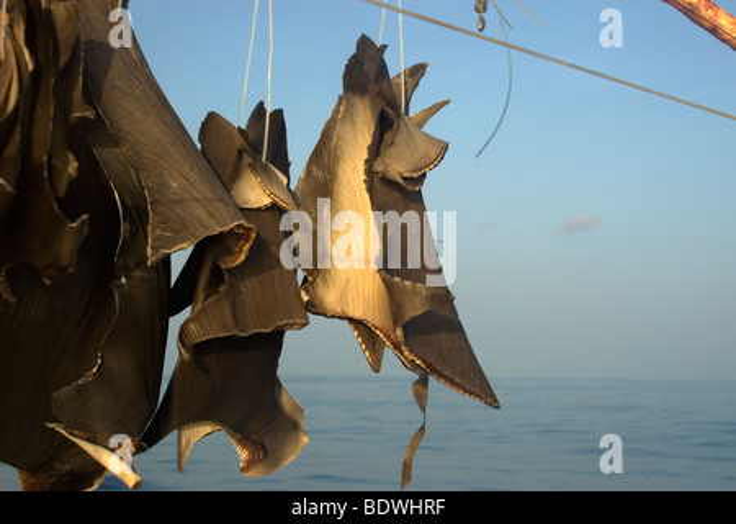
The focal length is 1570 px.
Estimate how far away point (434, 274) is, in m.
1.917
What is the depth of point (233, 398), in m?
1.981
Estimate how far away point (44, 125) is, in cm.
171.0
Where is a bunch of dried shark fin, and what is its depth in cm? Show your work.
Pixel: (376, 187)
Edge pixels: (360, 40), (409, 478)
Span in the image = √((409 - 360)² + (478 - 40)²) = 441 px
Real span ≈ 54.0 cm
Depth = focal length × real span / span in the image = 1570 × 54.0 / 441 = 192.2 cm
